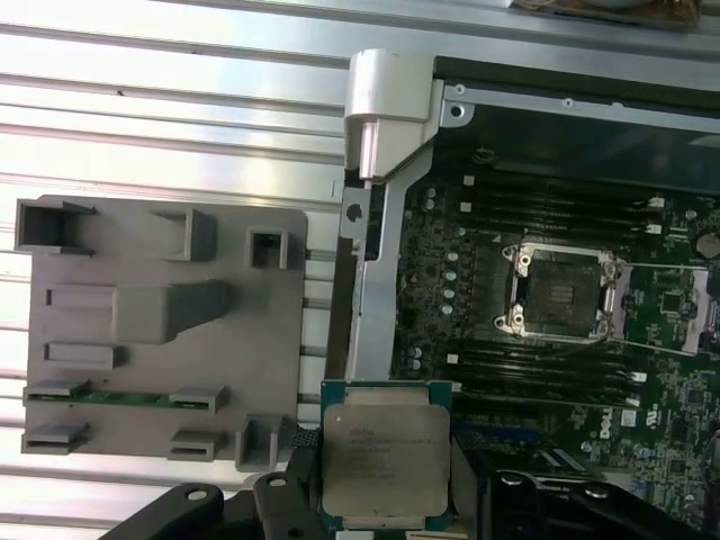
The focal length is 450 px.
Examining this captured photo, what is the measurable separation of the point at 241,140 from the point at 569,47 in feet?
0.945

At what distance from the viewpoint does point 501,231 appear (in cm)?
35.3

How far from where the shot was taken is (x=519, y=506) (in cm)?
10.0

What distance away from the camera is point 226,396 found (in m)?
0.362

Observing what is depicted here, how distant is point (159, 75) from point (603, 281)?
39.7 centimetres

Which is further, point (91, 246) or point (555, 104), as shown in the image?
point (91, 246)

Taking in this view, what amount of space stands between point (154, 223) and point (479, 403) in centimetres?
29.7

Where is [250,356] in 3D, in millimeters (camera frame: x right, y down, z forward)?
(-88, 65, 362)

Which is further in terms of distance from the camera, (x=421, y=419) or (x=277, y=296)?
(x=277, y=296)

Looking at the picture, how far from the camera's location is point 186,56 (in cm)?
36.1

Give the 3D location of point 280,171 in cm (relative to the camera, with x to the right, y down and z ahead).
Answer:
(-6.3, -8.6, 36.5)

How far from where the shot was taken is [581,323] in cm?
35.4

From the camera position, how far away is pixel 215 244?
35.9cm

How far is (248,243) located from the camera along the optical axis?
32.2 centimetres

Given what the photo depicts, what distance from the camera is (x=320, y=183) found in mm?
367

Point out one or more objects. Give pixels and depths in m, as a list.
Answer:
- socket (559, 289): 0.354 m
- cpu (385, 459): 0.149 m
- long green strip (113, 396): 0.349 m

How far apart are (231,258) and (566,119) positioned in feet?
0.844
